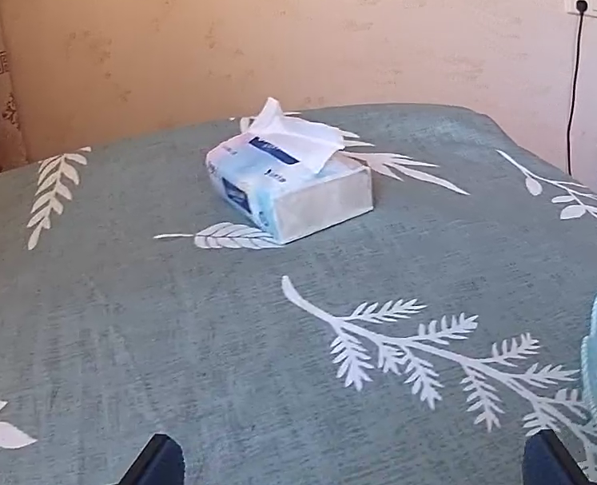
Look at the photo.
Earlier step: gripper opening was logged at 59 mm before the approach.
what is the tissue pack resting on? It's resting on the grey-green leaf-print fabric.
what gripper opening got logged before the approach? The logged gripper opening was 59 mm.
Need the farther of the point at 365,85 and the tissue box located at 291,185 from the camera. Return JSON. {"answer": "point at 365,85"}
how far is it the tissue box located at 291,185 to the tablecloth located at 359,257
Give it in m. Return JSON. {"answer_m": 0.072}
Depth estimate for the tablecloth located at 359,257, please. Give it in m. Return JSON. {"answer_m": 0.349}
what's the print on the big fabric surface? white leaves and branches
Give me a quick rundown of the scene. A soft pack of tissues sits on a grey-green fabric with a white leafy print. Behind it is a peach-coloured wall with a black cord hanging from a socket at the top right. Two dark gripper tips show at the bottom edge, and something light blue pokes in from the right.
